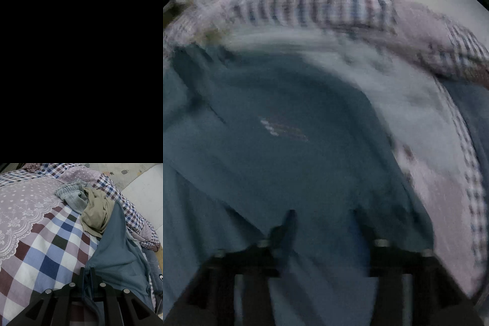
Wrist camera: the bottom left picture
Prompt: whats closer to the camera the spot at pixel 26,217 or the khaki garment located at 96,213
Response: That's the spot at pixel 26,217.

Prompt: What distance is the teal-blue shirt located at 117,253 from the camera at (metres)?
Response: Estimated at 0.175 meters.

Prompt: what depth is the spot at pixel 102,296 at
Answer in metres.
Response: I'd say 0.060 meters.

